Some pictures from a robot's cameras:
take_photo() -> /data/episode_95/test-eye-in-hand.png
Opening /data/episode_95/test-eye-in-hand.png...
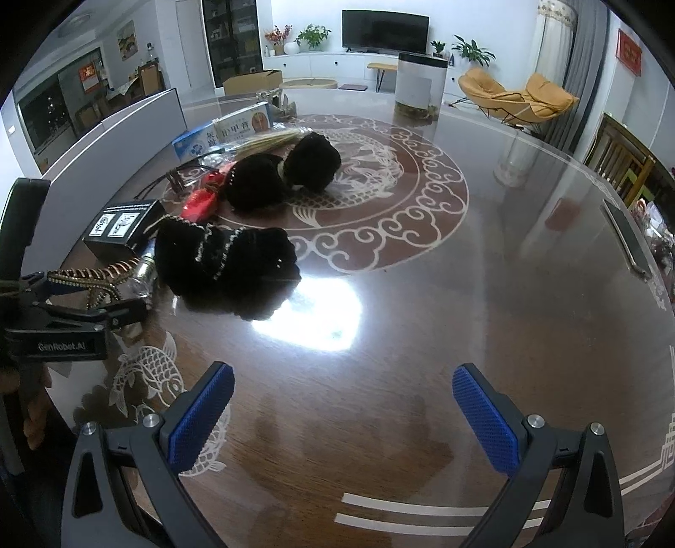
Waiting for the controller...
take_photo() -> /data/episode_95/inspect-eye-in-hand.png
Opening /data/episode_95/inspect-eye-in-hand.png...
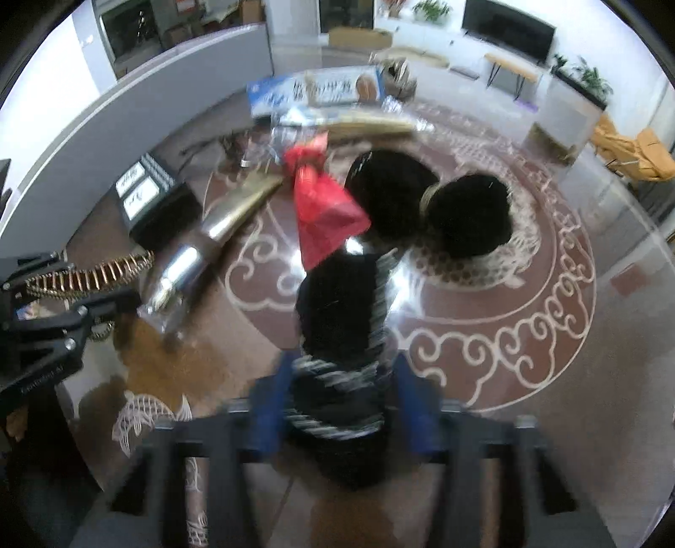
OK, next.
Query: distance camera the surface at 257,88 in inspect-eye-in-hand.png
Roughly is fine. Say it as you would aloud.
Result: twenty centimetres
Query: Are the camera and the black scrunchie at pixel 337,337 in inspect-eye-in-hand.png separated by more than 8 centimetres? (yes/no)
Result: yes
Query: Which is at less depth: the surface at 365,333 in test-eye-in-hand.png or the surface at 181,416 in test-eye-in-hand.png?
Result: the surface at 181,416 in test-eye-in-hand.png
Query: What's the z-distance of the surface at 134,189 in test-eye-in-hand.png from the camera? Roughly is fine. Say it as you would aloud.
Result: twenty-eight centimetres
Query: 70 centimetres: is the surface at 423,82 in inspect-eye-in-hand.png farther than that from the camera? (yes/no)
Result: no
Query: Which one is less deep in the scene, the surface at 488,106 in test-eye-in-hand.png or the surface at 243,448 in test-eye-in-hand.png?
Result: the surface at 243,448 in test-eye-in-hand.png
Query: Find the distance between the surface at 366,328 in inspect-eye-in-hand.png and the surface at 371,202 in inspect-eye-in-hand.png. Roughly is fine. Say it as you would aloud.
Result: eight centimetres
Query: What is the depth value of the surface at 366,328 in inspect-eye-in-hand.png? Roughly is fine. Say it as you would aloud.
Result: eleven centimetres
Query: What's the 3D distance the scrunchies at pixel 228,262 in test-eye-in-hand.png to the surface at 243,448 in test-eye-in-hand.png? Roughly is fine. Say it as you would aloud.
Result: eleven centimetres
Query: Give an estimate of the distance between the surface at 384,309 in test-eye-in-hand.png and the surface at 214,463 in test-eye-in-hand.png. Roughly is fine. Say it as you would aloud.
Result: fifteen centimetres
